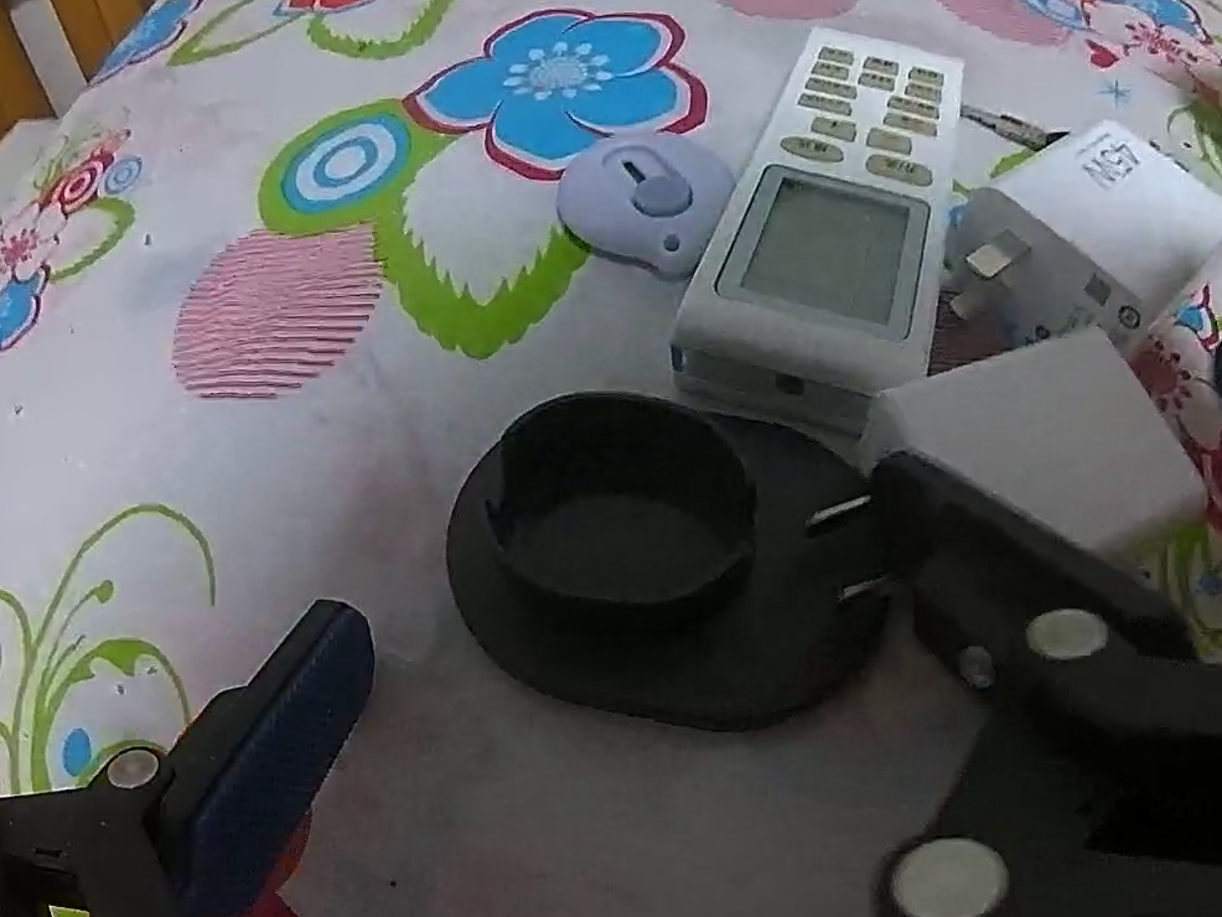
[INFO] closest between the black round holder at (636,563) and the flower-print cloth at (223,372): black round holder
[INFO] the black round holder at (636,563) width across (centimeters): 4.7
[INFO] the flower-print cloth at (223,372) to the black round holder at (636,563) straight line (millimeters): 101
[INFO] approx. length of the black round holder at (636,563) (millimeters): 72
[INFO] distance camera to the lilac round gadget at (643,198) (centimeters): 15.9
